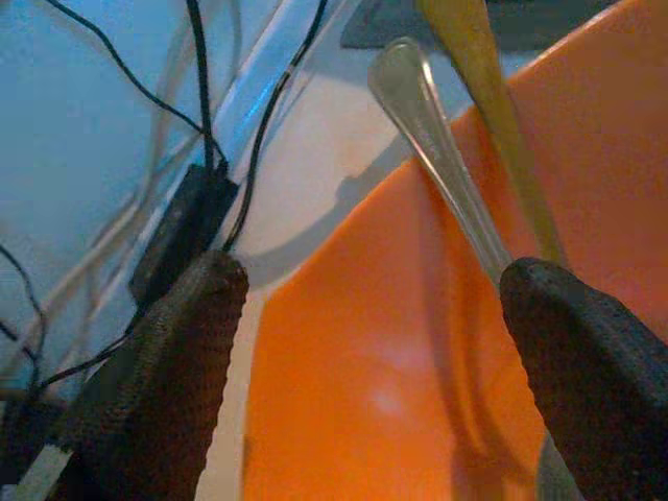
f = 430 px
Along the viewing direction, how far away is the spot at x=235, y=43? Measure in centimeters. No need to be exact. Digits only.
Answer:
38
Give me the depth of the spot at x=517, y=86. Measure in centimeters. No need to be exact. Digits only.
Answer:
12
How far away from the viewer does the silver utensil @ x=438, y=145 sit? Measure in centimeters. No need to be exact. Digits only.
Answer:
12
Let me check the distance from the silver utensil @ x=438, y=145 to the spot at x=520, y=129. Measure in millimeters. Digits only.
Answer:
22
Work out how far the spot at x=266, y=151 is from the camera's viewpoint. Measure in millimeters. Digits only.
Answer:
382
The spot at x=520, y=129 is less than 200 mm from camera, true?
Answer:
yes
